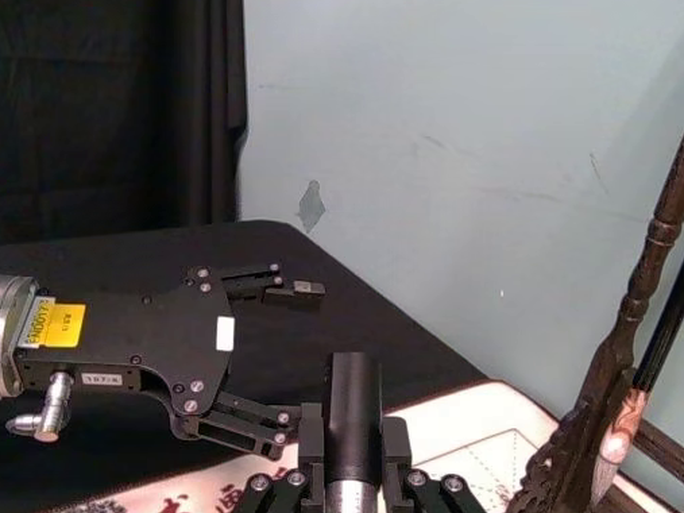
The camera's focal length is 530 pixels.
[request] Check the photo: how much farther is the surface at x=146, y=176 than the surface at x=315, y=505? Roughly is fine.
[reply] 71 cm
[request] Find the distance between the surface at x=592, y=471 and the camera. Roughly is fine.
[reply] 28 cm
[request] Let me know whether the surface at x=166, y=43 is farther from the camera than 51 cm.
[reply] yes
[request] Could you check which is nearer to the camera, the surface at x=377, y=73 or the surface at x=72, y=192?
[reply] the surface at x=377, y=73
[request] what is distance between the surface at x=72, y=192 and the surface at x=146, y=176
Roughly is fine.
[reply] 12 cm
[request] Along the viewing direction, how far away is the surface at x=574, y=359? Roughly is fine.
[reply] 41 cm
